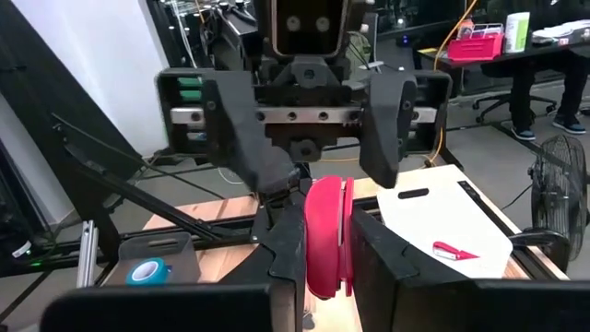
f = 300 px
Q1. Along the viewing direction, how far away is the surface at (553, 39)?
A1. 1.83 m

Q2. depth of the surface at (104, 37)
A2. 2.91 m

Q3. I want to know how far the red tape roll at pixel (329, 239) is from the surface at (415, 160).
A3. 2.55 m

